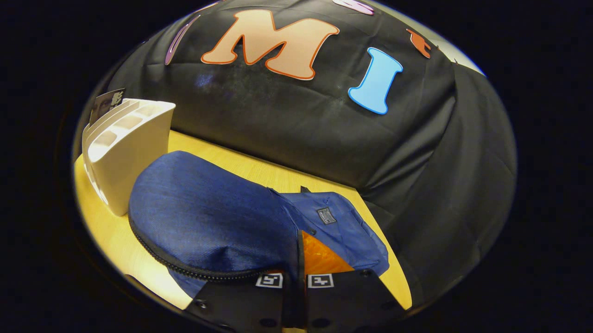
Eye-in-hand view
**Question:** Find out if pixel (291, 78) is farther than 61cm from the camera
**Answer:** No

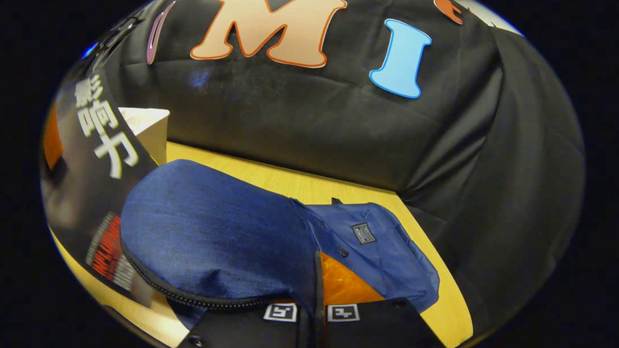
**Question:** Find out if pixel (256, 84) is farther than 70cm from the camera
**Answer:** No

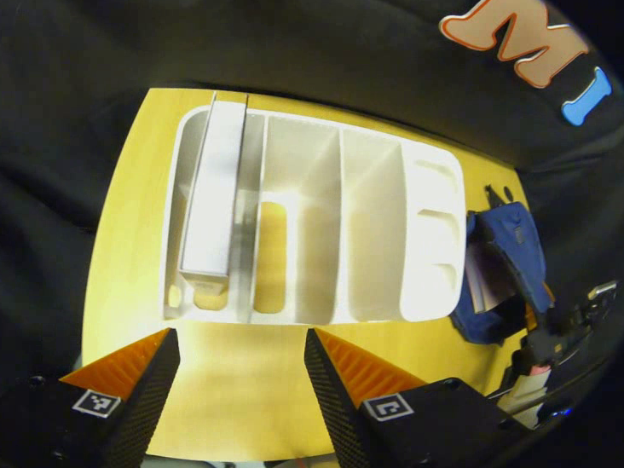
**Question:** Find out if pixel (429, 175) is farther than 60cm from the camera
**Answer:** No

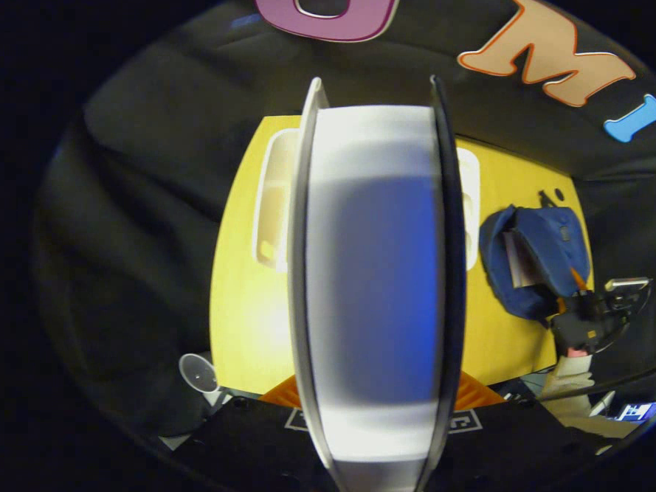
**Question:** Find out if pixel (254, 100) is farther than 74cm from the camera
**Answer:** No

